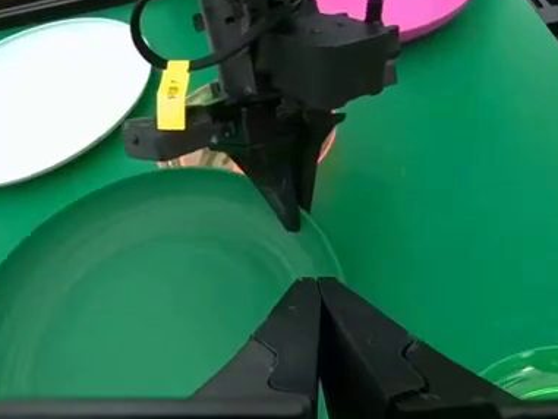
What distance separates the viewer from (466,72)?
1.378 feet

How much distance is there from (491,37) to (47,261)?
424 millimetres

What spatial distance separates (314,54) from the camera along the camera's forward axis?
0.226 m

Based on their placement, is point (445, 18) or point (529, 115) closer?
point (529, 115)

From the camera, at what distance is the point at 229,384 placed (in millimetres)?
60

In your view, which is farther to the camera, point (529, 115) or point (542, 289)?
point (529, 115)

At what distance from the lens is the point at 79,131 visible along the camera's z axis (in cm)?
45.3

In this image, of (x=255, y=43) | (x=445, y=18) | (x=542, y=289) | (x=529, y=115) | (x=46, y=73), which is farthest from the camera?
(x=46, y=73)

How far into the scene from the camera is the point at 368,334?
0.075 metres

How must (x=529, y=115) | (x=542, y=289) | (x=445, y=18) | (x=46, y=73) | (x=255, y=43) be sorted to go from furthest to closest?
1. (x=46, y=73)
2. (x=445, y=18)
3. (x=529, y=115)
4. (x=542, y=289)
5. (x=255, y=43)

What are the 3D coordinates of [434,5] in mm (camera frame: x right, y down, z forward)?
(155, -205, 484)

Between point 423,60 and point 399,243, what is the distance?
0.665ft

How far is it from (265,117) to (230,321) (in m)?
0.133

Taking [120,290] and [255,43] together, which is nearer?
[255,43]

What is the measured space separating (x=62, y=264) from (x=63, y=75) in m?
0.279

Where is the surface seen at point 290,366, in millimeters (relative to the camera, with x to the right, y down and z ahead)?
(2, 22, 65)

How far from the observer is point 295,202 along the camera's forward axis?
30.3 centimetres

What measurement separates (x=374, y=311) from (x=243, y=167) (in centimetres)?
22.3

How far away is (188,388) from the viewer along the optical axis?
284mm

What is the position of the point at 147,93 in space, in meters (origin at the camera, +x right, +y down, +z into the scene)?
(-0.134, -0.118, 0.481)

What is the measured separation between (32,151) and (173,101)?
277 millimetres

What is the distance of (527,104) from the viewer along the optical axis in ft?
1.257

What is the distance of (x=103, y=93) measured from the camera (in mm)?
486
